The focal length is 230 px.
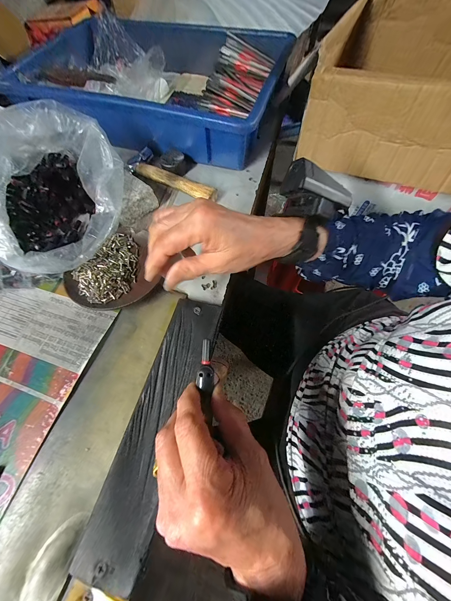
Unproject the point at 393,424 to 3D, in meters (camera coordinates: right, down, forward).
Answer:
(0.132, 0.099, 0.188)

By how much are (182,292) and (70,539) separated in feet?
0.737

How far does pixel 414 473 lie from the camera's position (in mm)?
163

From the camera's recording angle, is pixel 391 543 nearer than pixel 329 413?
Yes

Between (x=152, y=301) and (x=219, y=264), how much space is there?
10.3 centimetres

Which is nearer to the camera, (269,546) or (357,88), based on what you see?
(269,546)

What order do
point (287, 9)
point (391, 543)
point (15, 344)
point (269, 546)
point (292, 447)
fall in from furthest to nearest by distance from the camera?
point (287, 9)
point (292, 447)
point (15, 344)
point (391, 543)
point (269, 546)

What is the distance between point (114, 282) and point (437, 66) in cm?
67.3

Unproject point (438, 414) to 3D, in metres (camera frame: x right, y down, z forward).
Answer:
(0.147, 0.080, 0.165)

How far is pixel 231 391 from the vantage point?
0.833 metres

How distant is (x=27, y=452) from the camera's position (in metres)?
0.200

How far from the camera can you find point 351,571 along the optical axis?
0.230 m

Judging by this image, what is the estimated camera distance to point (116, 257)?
282 millimetres

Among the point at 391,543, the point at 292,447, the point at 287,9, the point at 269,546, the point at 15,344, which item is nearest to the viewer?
the point at 269,546

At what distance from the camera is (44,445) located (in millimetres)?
201

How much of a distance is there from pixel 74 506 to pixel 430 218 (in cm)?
43.7

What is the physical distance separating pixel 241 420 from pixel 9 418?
22.2 centimetres

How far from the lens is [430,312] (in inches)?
8.34

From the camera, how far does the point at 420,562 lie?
0.471 feet

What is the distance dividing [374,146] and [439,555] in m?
0.433

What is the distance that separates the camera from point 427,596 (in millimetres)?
136

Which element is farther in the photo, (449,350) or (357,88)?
(357,88)

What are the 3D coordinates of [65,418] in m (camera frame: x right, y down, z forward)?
(-0.148, 0.110, 0.210)
